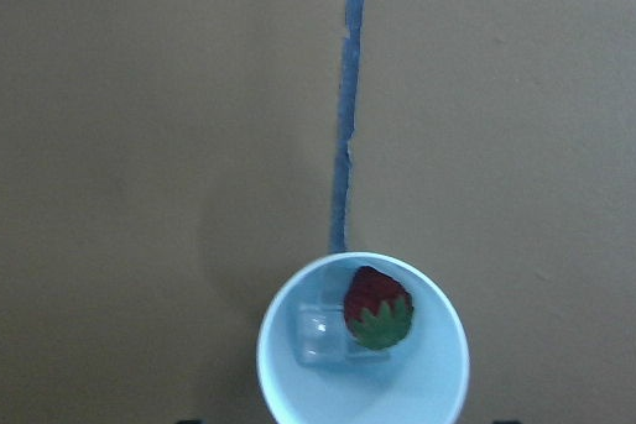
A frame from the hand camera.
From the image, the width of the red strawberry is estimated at 3 cm.
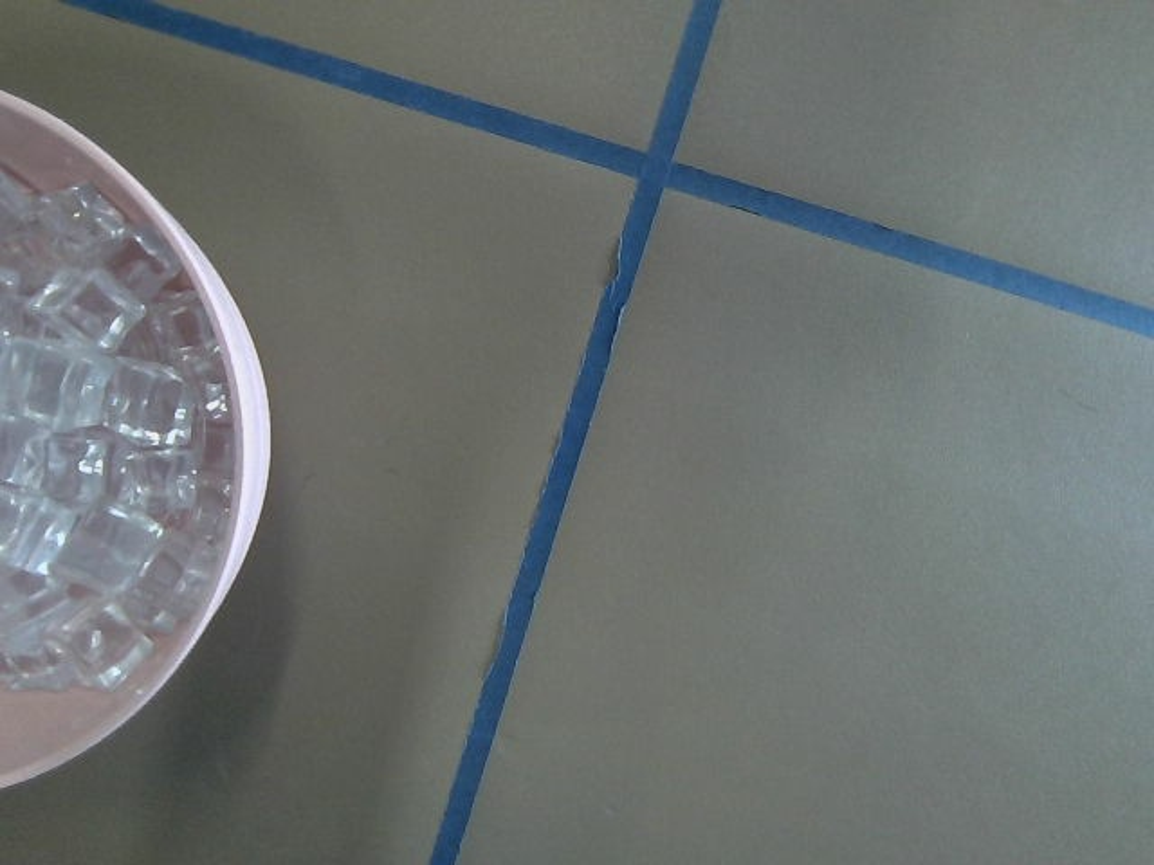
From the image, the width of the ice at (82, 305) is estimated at 3 cm.
